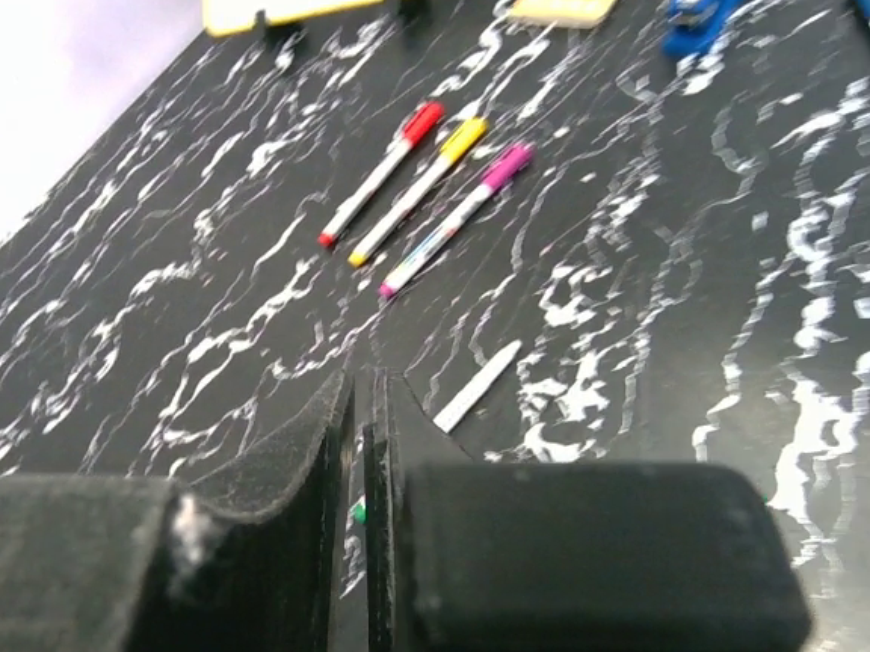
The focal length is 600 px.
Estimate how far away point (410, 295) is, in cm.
38.6
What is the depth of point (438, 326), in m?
0.365
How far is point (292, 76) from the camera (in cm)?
58.1
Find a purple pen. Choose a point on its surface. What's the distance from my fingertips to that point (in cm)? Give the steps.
Where the fingertips would meet: at (361, 379), depth ≈ 14.9 cm
Purple pen: at (502, 171), depth ≈ 39.9 cm
Ahead = object depth - fingertip depth = 39.9 - 14.9 = 25.0 cm
Right of the fingertips ≈ 8.1 cm
Down from the fingertips ≈ -11.1 cm
Straight-line distance = √(ahead² + right² + down²) = √(25.0² + 8.1² + (-11.1)²) = 28.5 cm
